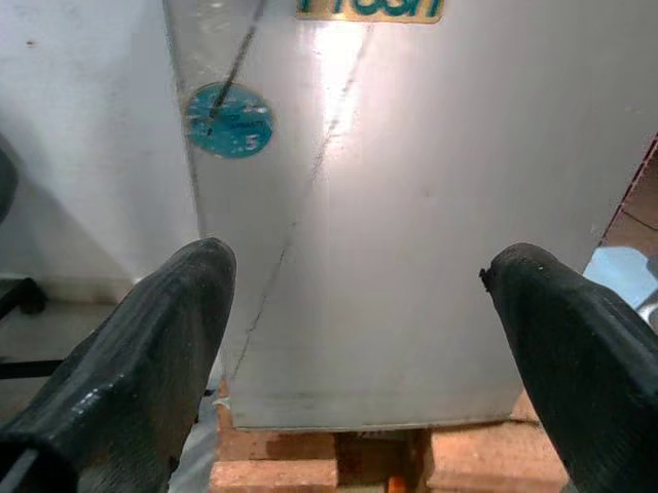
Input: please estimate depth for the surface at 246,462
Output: 71.7 centimeters
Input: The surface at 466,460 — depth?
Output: 66.3 centimeters
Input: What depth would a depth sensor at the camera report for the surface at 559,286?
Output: 7.8 centimeters
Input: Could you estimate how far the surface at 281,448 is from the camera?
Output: 73.3 centimeters
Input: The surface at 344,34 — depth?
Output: 33.3 centimeters
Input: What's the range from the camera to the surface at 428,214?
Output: 44.0 centimeters
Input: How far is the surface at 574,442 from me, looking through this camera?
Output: 7.3 centimeters
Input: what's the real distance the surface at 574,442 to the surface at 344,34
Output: 33.1 centimeters
